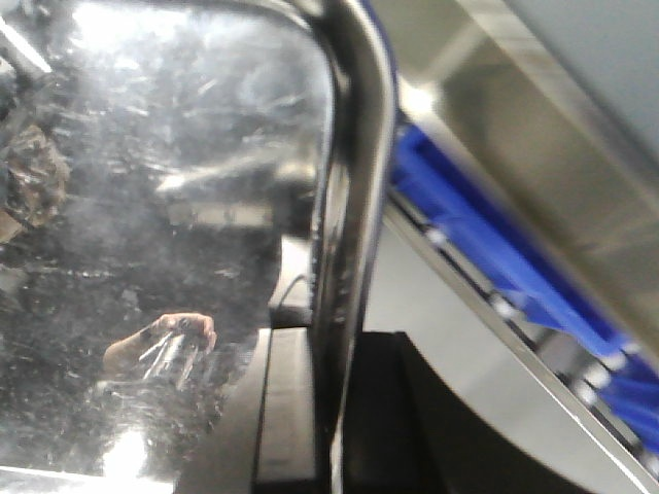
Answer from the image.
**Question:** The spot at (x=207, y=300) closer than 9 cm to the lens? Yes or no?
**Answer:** no

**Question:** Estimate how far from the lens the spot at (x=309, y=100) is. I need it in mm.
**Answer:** roughly 124 mm

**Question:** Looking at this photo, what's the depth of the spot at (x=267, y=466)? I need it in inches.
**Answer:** roughly 2.8 in

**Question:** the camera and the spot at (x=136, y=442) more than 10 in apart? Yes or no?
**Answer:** no

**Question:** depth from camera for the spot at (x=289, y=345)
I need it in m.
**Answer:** roughly 0.106 m

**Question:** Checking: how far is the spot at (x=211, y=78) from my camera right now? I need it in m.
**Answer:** roughly 0.127 m

